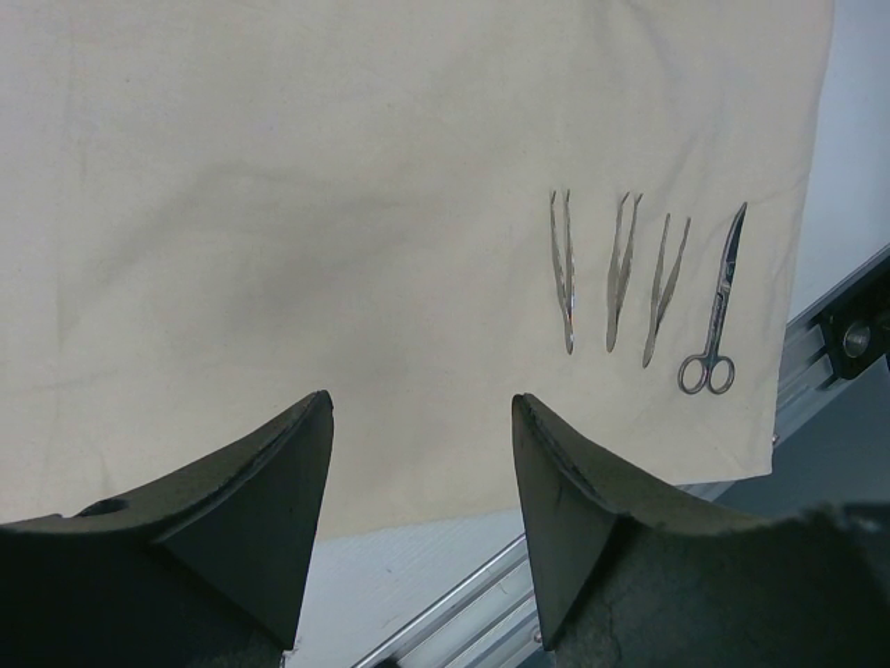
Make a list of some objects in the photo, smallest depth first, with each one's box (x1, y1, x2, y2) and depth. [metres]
beige cloth: [0, 0, 832, 534], 0.269 m
metal tweezers: [549, 189, 576, 355], 0.340 m
metal tweezers: [606, 192, 642, 352], 0.351 m
metal tweezers: [642, 214, 691, 369], 0.367 m
metal surgical scissors: [677, 202, 747, 395], 0.393 m

